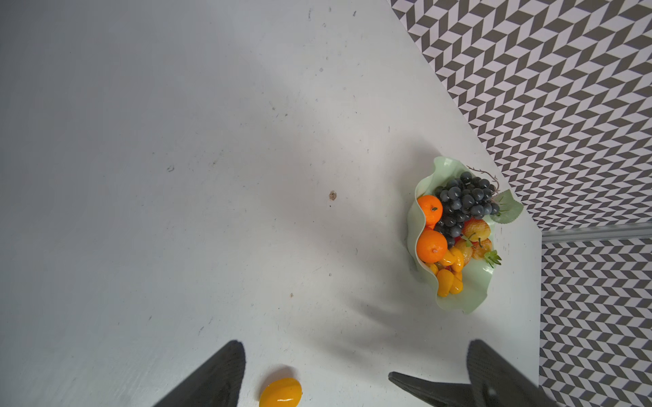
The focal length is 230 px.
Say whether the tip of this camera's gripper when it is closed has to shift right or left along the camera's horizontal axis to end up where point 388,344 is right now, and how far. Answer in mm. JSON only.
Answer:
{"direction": "right", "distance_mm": 63}

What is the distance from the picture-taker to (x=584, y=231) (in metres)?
0.728

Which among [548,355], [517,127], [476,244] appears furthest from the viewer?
[548,355]

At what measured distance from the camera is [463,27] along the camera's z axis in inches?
16.46

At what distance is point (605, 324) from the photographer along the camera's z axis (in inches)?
24.89

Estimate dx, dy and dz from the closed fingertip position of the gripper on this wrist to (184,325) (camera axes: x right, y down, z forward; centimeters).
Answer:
(-13.5, 3.7, 9.8)

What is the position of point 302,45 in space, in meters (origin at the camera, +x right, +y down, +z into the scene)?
(-0.053, -0.208, 0.296)

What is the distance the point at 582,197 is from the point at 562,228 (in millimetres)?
154

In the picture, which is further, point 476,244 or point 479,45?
point 479,45

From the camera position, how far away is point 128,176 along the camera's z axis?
0.183 metres

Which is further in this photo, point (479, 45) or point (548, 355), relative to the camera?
point (548, 355)

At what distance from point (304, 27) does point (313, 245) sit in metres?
0.269

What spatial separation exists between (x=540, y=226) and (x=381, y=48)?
0.775 metres

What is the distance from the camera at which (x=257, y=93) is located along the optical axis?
25.5 cm

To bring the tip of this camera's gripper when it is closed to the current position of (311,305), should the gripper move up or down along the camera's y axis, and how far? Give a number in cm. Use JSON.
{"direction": "down", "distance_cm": 4.6}

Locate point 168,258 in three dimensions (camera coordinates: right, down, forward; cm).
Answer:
(-14.7, 3.4, 19.2)

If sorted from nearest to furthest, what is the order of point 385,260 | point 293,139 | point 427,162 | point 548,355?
1. point 293,139
2. point 385,260
3. point 427,162
4. point 548,355

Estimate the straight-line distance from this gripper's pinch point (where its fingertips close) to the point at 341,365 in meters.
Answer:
0.215

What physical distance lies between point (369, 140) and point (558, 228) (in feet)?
2.620

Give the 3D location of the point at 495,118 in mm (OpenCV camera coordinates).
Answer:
(355, -214, 534)

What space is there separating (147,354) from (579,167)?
86.2 cm

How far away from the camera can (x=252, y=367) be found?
8.62 inches

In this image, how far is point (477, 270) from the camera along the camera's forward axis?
39.6 cm

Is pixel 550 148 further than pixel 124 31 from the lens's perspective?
Yes

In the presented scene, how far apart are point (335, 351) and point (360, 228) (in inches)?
5.79

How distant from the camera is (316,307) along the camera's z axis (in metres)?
0.265

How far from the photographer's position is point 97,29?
7.18 inches
